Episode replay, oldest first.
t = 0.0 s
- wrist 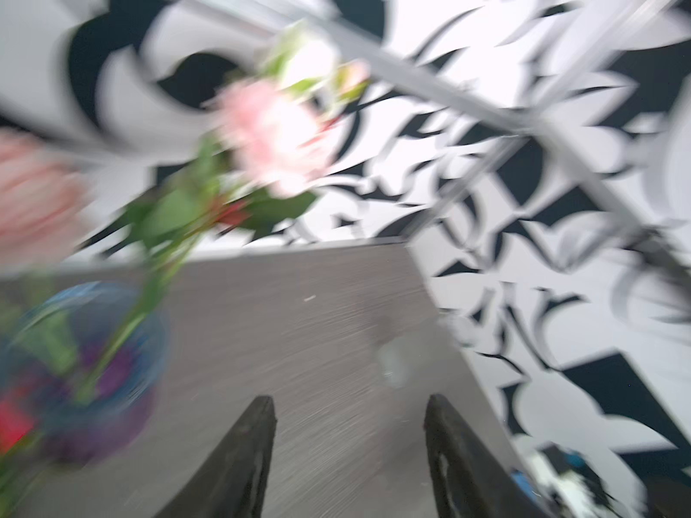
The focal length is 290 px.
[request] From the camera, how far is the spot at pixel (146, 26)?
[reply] 0.267m
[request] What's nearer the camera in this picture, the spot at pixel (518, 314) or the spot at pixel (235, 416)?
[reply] The spot at pixel (235, 416)
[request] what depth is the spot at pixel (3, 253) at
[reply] 0.149m
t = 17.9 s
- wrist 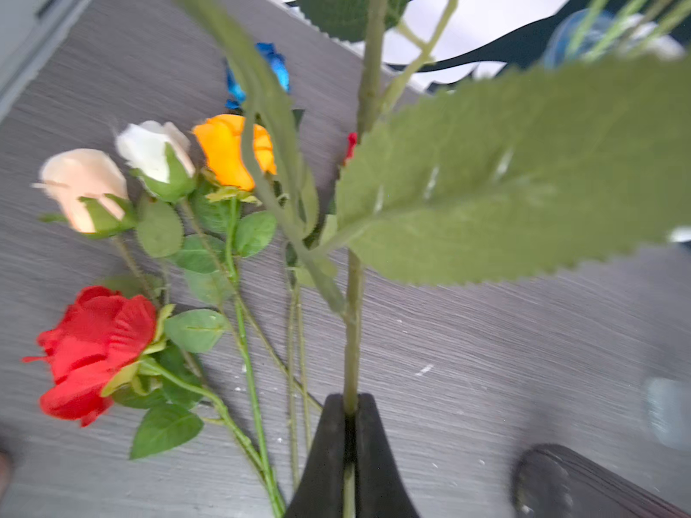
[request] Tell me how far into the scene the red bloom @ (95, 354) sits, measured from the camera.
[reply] 0.181m
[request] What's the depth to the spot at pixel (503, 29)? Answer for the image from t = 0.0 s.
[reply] 0.439m
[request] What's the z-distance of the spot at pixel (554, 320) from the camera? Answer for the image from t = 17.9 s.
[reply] 0.404m
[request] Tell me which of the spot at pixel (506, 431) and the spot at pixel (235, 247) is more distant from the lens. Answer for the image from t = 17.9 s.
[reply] The spot at pixel (506, 431)
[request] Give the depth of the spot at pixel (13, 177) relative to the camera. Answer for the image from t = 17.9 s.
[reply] 0.226m
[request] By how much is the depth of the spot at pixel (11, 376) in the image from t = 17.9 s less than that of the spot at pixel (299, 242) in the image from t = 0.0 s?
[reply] 0.485m
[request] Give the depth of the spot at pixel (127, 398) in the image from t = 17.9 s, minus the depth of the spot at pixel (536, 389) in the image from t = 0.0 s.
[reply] -0.524m
